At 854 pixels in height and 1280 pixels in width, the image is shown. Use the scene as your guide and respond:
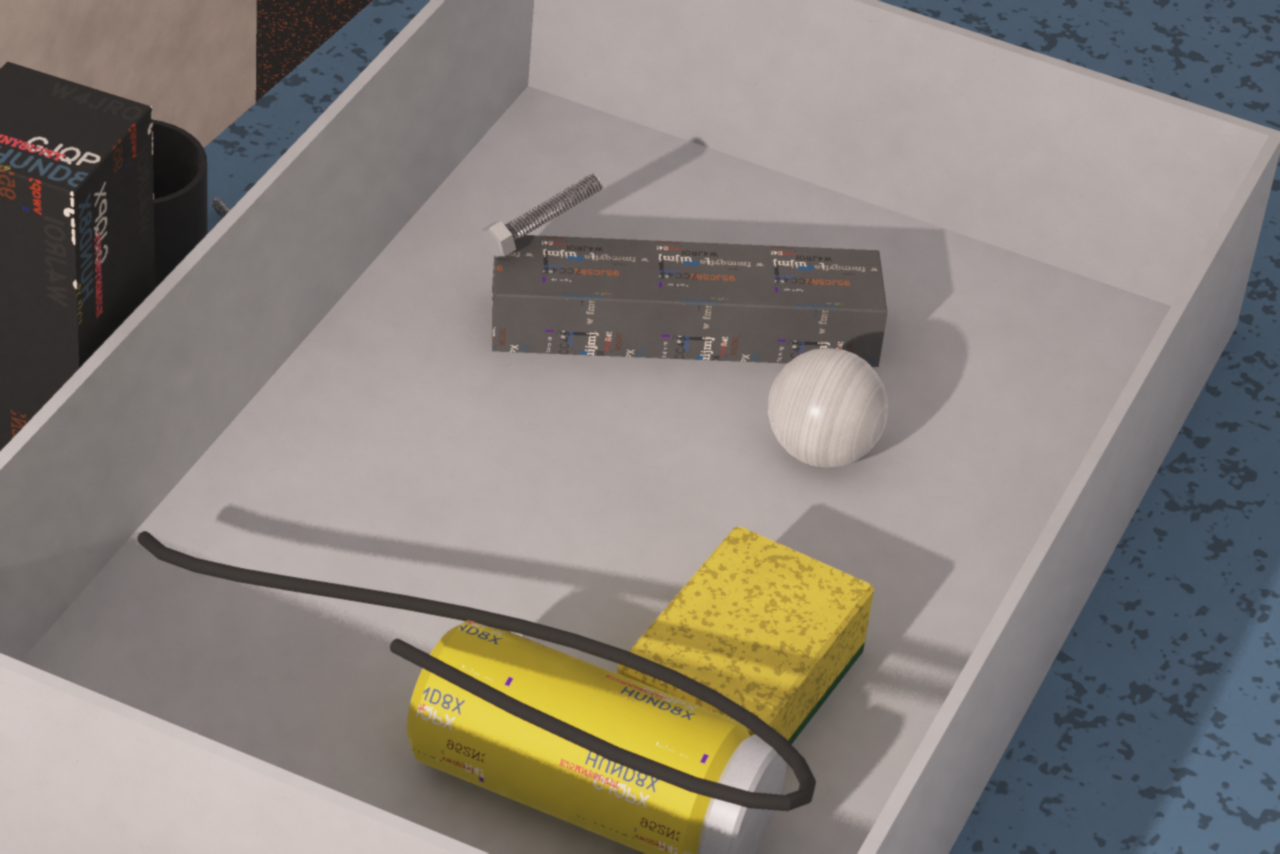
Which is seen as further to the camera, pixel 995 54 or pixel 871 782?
pixel 995 54

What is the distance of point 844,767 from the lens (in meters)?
1.495

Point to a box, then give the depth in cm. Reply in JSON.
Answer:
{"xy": [686, 300], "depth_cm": 166.8}

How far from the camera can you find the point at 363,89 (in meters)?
1.641

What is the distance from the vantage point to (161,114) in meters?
2.390

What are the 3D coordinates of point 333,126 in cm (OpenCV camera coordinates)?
(-14.2, -14.0, 162.2)

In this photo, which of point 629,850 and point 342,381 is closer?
point 629,850

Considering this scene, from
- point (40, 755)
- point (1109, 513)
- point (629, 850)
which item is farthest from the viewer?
point (1109, 513)

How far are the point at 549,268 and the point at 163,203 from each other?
0.614 ft

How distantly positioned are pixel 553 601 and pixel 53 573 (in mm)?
221

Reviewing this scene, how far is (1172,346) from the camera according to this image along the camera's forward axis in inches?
61.68

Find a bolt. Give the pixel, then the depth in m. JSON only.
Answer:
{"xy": [538, 216], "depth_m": 1.680}

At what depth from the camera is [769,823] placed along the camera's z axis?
1453mm

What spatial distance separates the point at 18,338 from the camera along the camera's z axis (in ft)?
4.909

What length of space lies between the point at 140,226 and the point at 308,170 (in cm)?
12.5

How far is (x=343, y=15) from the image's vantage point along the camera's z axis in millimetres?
3271

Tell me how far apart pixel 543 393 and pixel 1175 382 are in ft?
0.977

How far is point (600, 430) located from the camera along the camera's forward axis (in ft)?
5.402

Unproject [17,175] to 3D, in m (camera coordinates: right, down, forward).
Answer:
(-0.256, -0.104, 1.438)
